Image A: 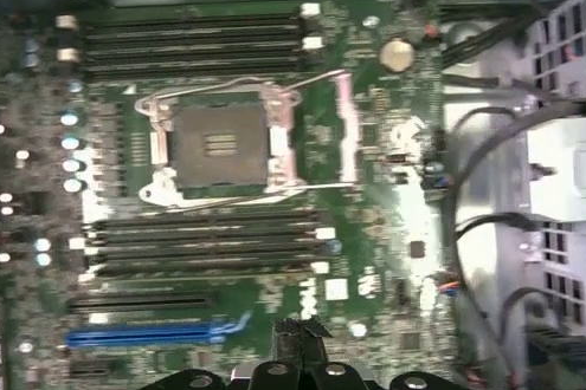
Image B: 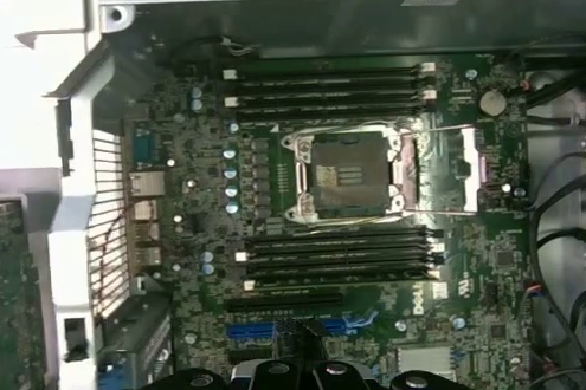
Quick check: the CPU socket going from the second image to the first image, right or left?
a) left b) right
a)
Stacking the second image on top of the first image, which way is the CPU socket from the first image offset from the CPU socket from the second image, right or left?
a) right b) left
b)
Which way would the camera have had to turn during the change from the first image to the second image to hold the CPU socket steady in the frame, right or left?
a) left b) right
b)
